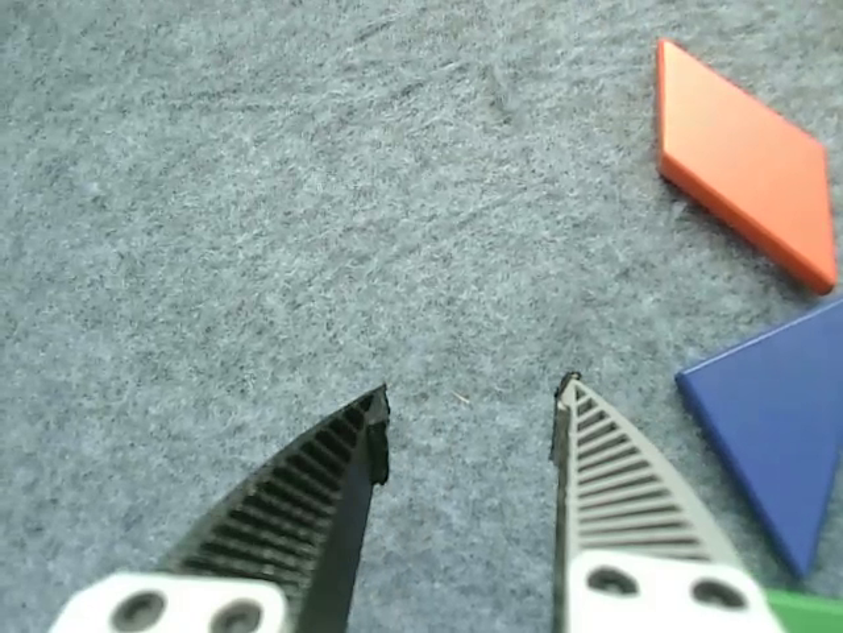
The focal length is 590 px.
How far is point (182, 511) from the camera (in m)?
0.166
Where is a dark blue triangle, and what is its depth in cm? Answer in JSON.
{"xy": [779, 422], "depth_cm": 12.6}
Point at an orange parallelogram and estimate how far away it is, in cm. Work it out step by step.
Position in the image: (743, 158)
Edge pixels: (709, 212), (781, 116)
Span in the image = √((781 − 709)² + (212 − 116)²) = 120 px
Real span ≈ 2.7 cm
Distance from the camera = focal length × real span ÷ span in the image = 590 × 2.7 ÷ 120 = 13.3 cm
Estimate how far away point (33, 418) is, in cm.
18.5
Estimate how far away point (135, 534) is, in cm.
16.8
